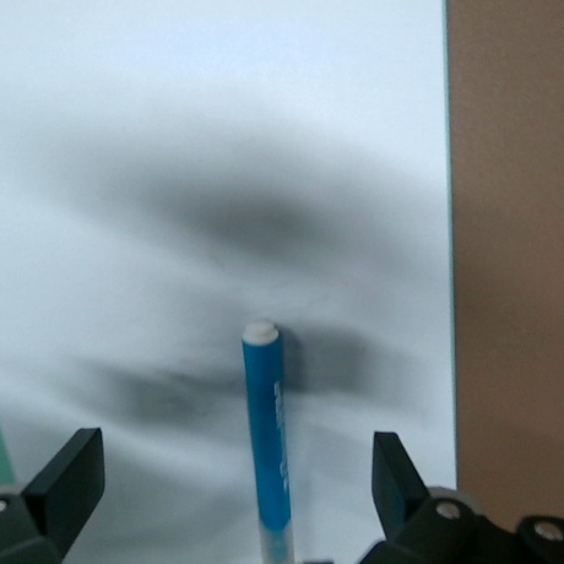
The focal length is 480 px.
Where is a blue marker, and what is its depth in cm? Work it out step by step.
Pixel: (271, 449)
Edge pixels: (252, 444), (285, 442)
Size in the image = √((285 - 252)² + (444 - 442)²) = 33 px
Real size ≈ 1.5 cm
Depth = focal length · real size / size in the image = 480 · 1.5 / 33 = 21.8 cm
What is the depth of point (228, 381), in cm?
21.4
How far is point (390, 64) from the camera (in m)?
0.18
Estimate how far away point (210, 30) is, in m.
0.17
